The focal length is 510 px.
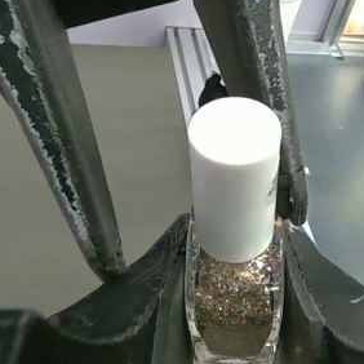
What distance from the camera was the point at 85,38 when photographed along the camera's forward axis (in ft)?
2.644

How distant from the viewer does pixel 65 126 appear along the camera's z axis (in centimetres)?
9.2

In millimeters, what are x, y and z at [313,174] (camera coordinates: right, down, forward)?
(178, -10, 671)

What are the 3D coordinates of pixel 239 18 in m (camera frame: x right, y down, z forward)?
(0.011, -0.030, 0.091)

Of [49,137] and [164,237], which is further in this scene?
[164,237]

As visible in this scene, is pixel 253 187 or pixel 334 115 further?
pixel 334 115

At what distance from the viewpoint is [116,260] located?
10.0cm

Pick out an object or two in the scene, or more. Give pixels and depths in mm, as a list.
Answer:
- white cap (235, 179): 79 mm

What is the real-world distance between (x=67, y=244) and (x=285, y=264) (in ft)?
1.573

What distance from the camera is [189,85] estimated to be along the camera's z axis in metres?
0.764

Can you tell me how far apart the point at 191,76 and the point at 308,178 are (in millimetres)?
249

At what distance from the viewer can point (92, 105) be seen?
0.708m

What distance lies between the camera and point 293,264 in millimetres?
106

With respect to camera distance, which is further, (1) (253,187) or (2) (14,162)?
(2) (14,162)

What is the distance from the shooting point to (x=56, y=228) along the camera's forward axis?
572 mm

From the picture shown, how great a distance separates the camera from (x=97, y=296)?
0.300ft

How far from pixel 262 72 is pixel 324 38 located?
86.5 cm
